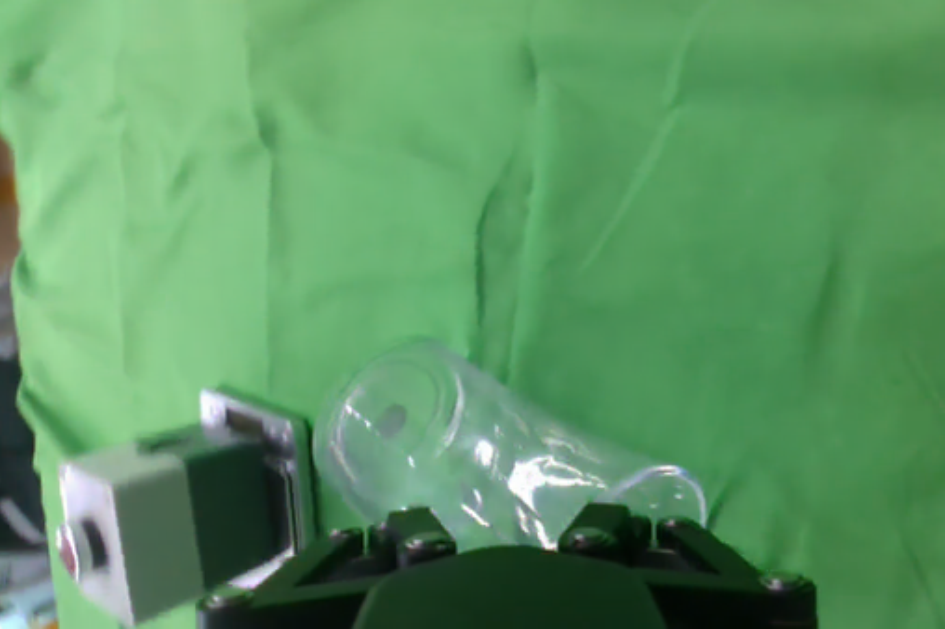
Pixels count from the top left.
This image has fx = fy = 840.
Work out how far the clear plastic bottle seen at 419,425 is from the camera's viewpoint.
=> 36.4 centimetres
